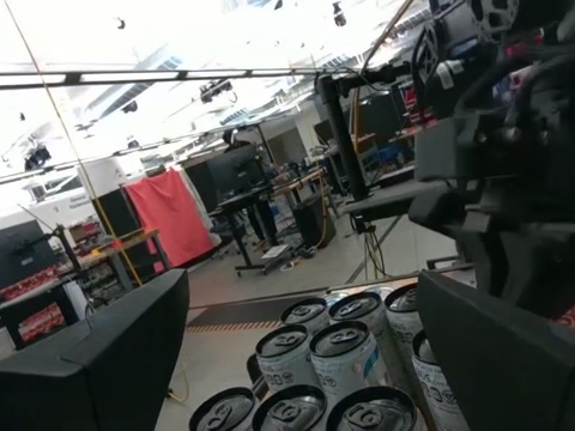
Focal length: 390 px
**Tap the black-topped can at (x=225, y=411) on its side nearest the slim silver can at (x=349, y=364). Does it scoot right or left as the camera sees it?**
left

**If the photo is trimmed a little at a time from the bottom, which of the tall can at (x=282, y=346) or the black-topped can at (x=225, y=411) gets cut off first?**
the black-topped can

**For an arm entering from the left edge of the camera's view, which of the slim silver can at (x=349, y=364) or the black-topped can at (x=225, y=411) is first in line?**
the black-topped can

